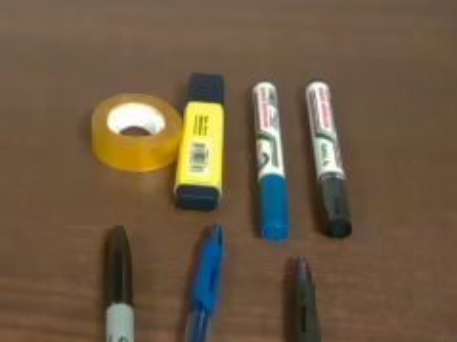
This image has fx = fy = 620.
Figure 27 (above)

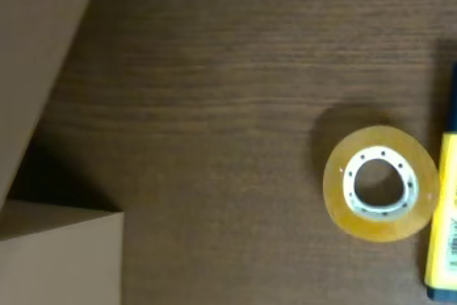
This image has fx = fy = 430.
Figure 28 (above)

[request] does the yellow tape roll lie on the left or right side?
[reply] right
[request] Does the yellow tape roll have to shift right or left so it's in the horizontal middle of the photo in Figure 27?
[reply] right
